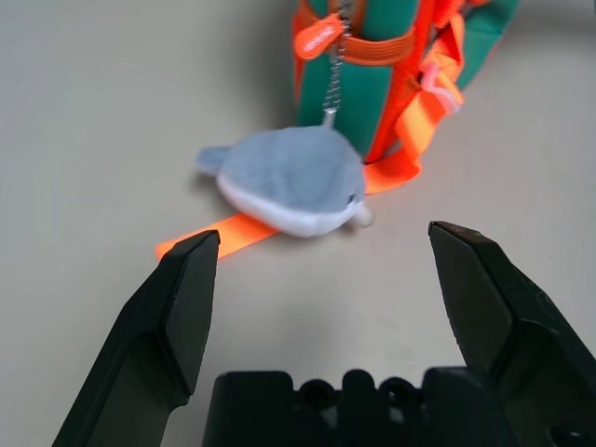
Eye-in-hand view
Pixel (512,314) is how far from the camera? Use meters. Leave out the unit.
0.076
Of the fish located at (292,177) and pixel (499,289), which lies nearer to the camera?
pixel (499,289)
Let me know the depth of pixel (310,239). Use meters. Leave out the unit.
0.248
